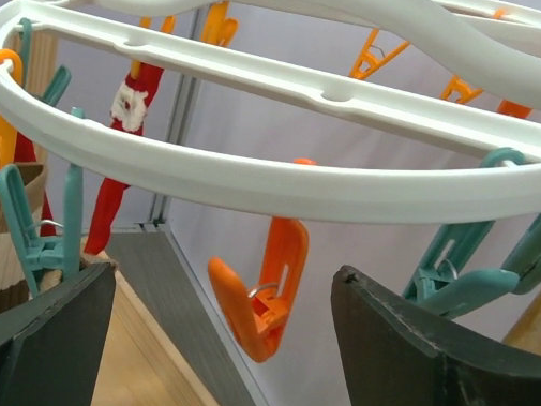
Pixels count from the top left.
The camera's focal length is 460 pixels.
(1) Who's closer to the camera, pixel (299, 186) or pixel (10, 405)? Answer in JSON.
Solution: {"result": "pixel (10, 405)"}
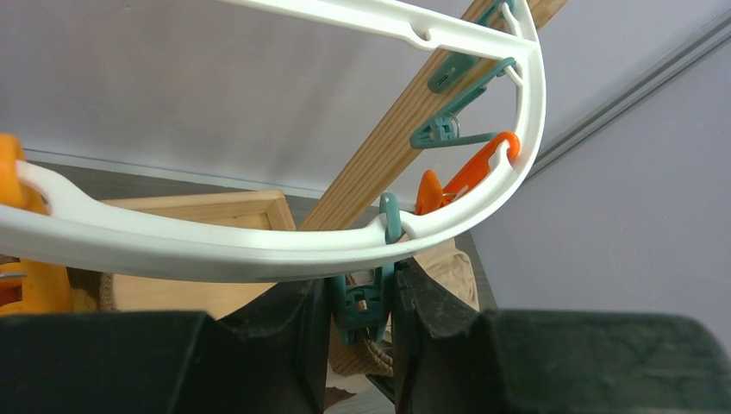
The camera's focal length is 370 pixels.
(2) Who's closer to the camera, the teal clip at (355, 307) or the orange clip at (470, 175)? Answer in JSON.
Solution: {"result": "teal clip"}
